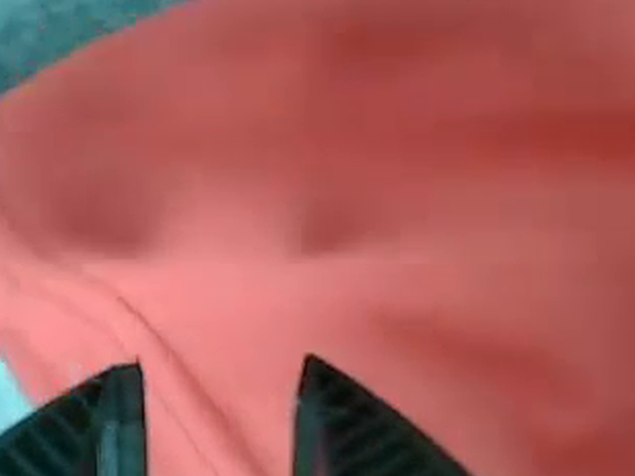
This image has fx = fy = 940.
What margin of depth does point (x=619, y=227) have over point (x=182, y=137)? Tell me briefly.
The depth of point (x=619, y=227) exceeds that of point (x=182, y=137) by 24 millimeters.

Estimate how far from the lens point (x=102, y=87) is. Tell me briefly.
Along the camera's viewing axis, point (x=102, y=87) is 138 millimeters out.

Let me know the depth of point (x=209, y=433). Tell me briefly.
Point (x=209, y=433) lies at roughly 169 millimeters from the camera.

Not the pixel distance, the real one: how far is point (x=510, y=336) from point (x=182, y=137)? Tell me briefly.
The 3D distance between point (x=510, y=336) and point (x=182, y=137) comes to 71 millimeters.

Range to point (x=510, y=336)? Tell me briefly.
Seen from the camera, point (x=510, y=336) lies at a depth of 173 millimeters.

